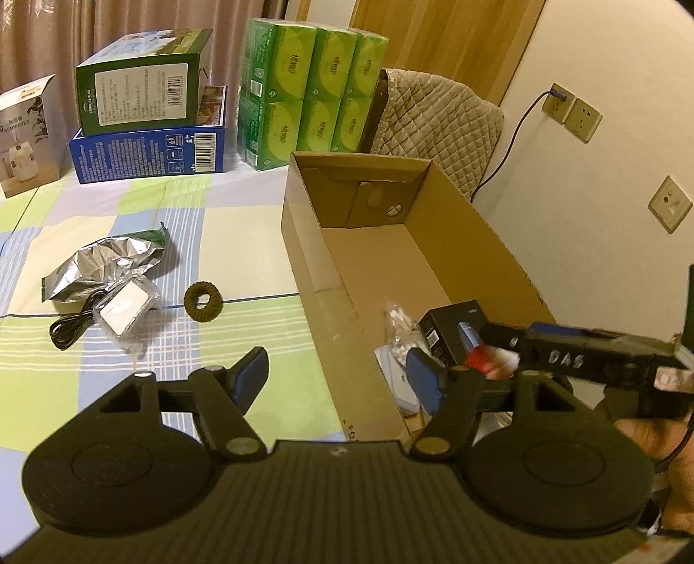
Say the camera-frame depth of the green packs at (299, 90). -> The depth is 46.8 cm.
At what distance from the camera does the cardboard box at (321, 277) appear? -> Close to 29.5 cm.
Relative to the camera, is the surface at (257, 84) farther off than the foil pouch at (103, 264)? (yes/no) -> Yes.
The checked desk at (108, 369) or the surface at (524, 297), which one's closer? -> The checked desk at (108, 369) is the nearer one.
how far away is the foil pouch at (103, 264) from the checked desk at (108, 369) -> Close to 12.7 cm.
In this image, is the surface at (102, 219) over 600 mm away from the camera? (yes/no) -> No.
